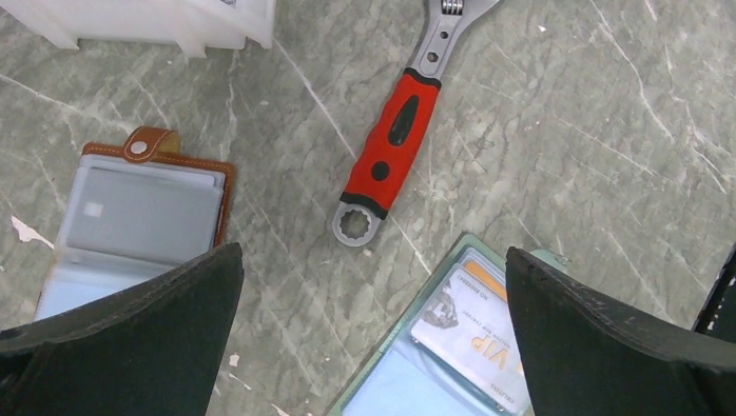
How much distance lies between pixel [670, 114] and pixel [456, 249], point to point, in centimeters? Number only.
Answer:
20.6
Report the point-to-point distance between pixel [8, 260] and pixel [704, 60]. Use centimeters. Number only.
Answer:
53.5
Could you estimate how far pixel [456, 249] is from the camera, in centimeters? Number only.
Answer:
31.6
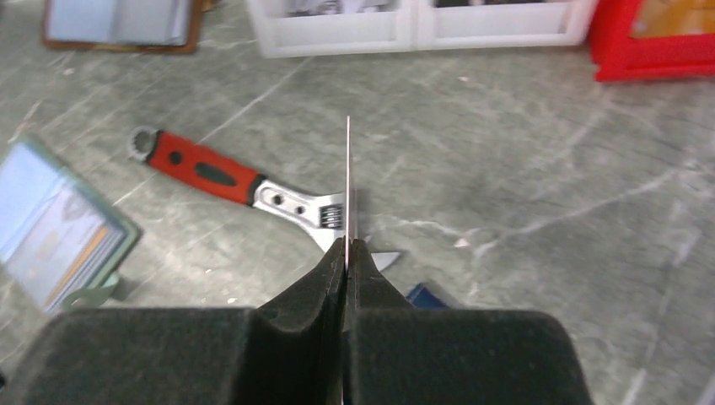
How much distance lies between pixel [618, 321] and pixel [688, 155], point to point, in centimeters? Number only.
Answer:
13.6
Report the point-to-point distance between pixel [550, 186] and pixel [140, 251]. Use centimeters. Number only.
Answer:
34.8
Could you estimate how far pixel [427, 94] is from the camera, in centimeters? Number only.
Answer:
30.3
